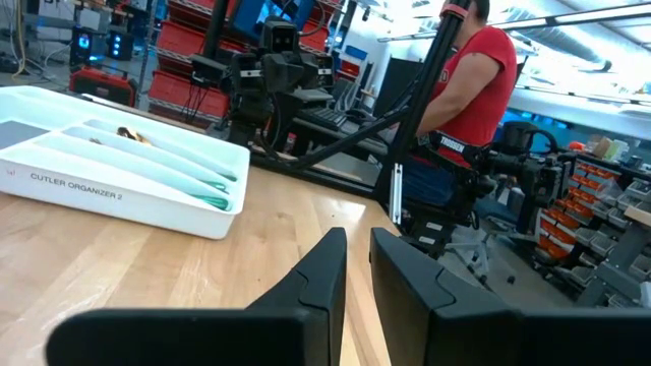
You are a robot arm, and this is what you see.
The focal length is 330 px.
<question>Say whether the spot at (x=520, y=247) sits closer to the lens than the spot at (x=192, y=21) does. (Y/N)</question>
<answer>N</answer>
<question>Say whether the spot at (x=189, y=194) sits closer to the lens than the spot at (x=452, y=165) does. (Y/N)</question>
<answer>Y</answer>
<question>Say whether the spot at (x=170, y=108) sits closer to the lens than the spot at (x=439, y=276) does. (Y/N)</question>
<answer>N</answer>
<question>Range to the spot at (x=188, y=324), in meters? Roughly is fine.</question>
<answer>0.03</answer>
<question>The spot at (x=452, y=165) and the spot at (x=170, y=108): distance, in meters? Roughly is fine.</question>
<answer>2.29</answer>
